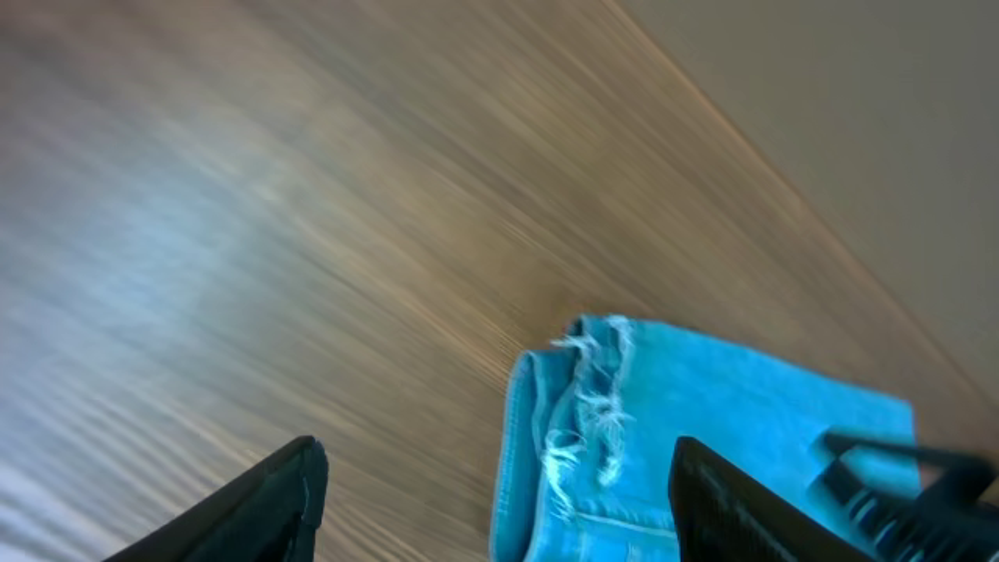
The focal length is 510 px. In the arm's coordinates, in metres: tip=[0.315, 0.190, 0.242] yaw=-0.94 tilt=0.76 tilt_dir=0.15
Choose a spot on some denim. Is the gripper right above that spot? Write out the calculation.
Denim: pixel (640, 383)
Spot straight below the gripper: (336, 405)
Gap right in the image ≈ 0.218 m
Gap up in the image ≈ 0.017 m
Image right, in the arm's axes = (cos(yaw), sin(yaw)) = (cos(-0.94), sin(-0.94)) = (0.590, -0.808)
Image up, in the arm's axes = (-sin(yaw), cos(yaw)) = (0.808, 0.590)
Move = gap right × image right + gap up × image up = 0.218 × (0.590, -0.808) + 0.017 × (0.808, 0.590) = (0.142, -0.166) m
New position = tip + move = (0.315, 0.190) + (0.142, -0.166) = (0.457, 0.024) m
Distance to move = √(0.142² + (-0.166)²) = 0.218 m
Lined up (within 0.02 m)? 0.218 ≥ 0.02, so no
